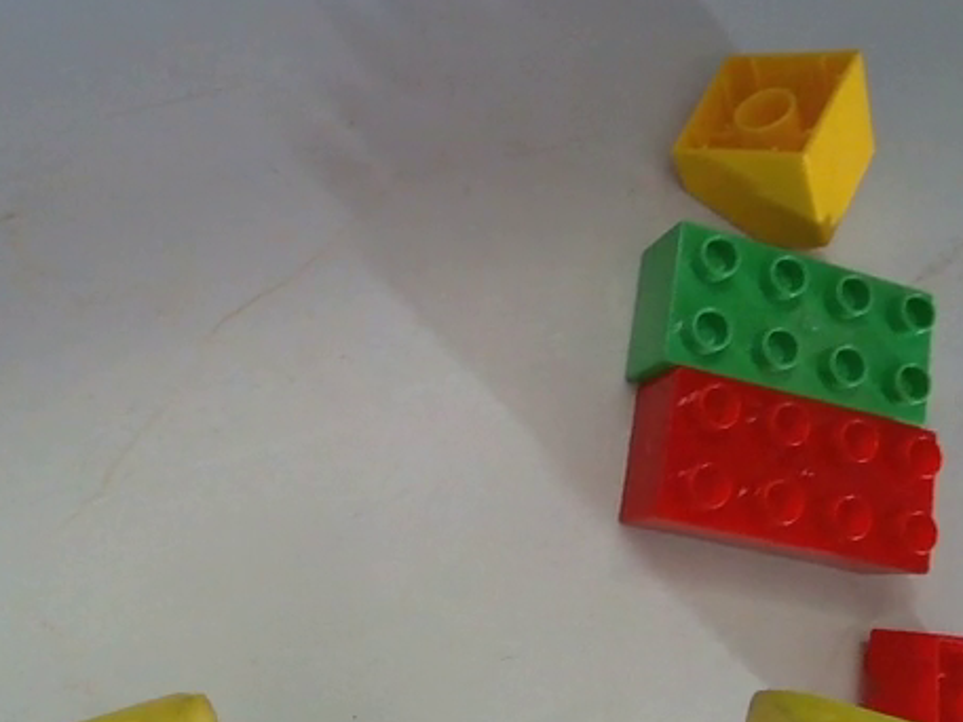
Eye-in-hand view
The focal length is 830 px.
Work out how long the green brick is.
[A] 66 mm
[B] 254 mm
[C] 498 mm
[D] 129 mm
[A]
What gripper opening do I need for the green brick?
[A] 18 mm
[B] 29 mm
[B]
